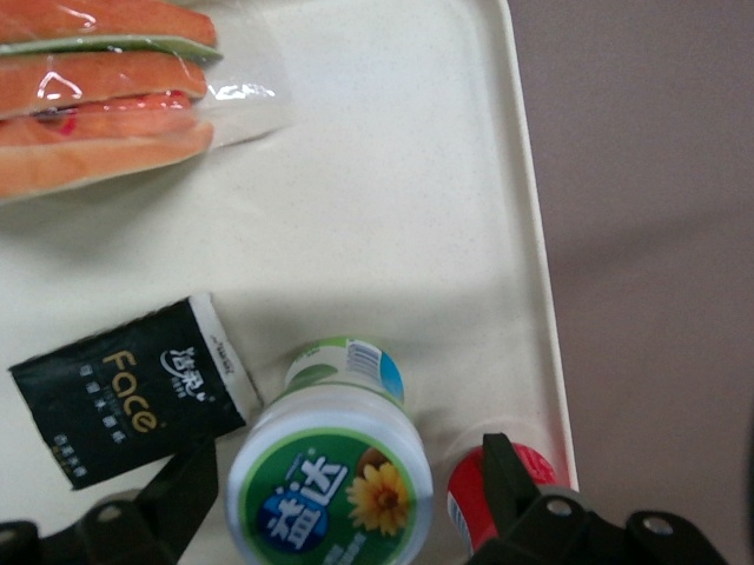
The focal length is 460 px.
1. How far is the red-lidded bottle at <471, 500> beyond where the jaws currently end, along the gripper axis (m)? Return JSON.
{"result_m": 0.019}
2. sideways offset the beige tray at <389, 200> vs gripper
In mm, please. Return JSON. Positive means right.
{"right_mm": 12}
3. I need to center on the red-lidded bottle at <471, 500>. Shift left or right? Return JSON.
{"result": "right"}
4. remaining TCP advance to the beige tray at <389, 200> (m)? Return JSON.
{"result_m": 0.043}
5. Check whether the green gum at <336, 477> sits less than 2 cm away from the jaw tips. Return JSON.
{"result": false}
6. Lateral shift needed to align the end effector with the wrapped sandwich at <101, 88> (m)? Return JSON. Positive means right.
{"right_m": -0.069}
